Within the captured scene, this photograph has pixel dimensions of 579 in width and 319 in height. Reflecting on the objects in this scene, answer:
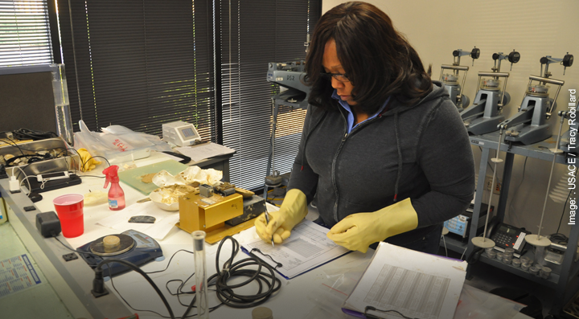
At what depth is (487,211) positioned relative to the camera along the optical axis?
8.60 ft

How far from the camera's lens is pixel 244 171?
3.82 metres

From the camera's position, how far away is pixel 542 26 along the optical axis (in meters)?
2.57

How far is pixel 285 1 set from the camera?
3730 mm

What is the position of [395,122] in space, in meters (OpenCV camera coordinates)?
(0.32, -0.11, 1.27)

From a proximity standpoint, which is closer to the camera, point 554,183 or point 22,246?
point 22,246

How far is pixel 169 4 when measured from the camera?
298 centimetres

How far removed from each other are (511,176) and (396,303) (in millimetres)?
2262

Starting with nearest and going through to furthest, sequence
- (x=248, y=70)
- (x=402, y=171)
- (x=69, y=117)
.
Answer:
(x=402, y=171) < (x=69, y=117) < (x=248, y=70)

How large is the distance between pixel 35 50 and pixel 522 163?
10.4 ft

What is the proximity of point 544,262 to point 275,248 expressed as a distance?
1870 millimetres

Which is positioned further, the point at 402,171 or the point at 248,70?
the point at 248,70

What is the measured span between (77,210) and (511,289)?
2.15 meters

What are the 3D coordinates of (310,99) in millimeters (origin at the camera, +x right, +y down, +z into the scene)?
(70, -205, 1425)

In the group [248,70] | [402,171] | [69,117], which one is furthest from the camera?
[248,70]

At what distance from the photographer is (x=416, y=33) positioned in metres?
3.17

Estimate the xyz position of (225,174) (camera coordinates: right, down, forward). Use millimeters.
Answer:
(-397, 95, 2609)

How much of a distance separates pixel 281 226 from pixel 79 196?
679mm

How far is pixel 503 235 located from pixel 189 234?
6.89 ft

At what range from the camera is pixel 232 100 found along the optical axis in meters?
3.54

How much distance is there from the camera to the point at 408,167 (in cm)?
129

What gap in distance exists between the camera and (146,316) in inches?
38.7

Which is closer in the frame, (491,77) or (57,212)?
(57,212)
